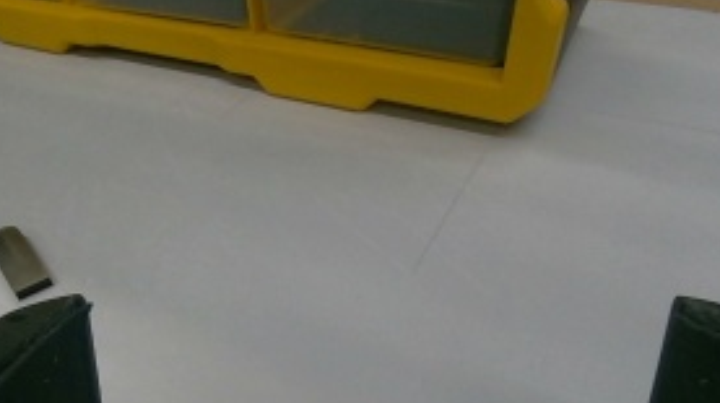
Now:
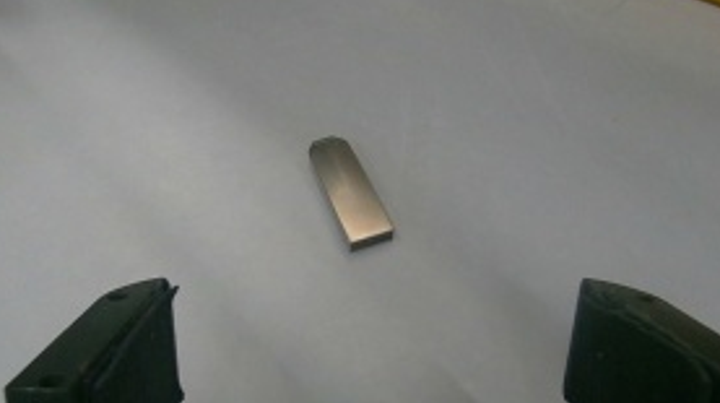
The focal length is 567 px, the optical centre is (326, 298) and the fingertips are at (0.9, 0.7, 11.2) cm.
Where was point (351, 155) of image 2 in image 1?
[19, 235]
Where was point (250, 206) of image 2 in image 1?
out of view
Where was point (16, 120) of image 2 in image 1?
out of view
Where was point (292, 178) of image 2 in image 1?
out of view
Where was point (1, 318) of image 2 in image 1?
out of view
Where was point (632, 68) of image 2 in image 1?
[241, 146]
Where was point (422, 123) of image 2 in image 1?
[80, 205]
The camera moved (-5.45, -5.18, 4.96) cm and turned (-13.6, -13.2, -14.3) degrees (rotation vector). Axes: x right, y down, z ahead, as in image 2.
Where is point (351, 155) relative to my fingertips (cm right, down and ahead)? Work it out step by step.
Same point in image 1: (19, 235)
Lens distortion: small
With the camera's turn undone = (19, 235) rotated by (13.6, 13.2, 14.3) degrees = (196, 47)
Shift in x = 196 - 351 = -155 px
Pixels from centre = 196 - 326 = -130 px
Depth = (focal length * move right - pixels from centre * move ahead) / shift = (567 * (-5.45) - (-130) * 4.96) / (-155) = (-3090.15 - (-644.8)) / (-155) = -2445.35 / (-155) = 15.8 cm
Right of the camera = (x - centre x) * depth / focal length = (351 - 326) * 15.8 / 567 = 0.7 cm
Down from the camera = (y - centre y) * depth / focal length = (155 - 298) * 15.8 / 567 = -4.0 cm
From the fingertips = (right, down, depth) - fingertips = (0.7, -4.0, 15.8) - (0.9, 0.7, 11.2) = (-0.2, -4.7, 4.6) cm
Between the fingers? no
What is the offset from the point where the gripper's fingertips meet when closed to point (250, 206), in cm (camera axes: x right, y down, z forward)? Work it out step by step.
Same point in image 1: out of view, so can't triangulate
Depth by eye ≈ 15.5 cm
Right of the camera = (x - centre x) * depth / focal length = (250 - 326) * 15.5 / 567 = -2.1 cm
Down from the camera = (y - centre y) * depth / focal length = (206 - 298) * 15.5 / 567 = -2.5 cm
From the fingertips = (right, down, depth) - fingertips = (-2.1, -2.5, 15.5) - (0.9, 0.7, 11.2) = (-3.0, -3.2, 4.3) cm
Between the fingers? no
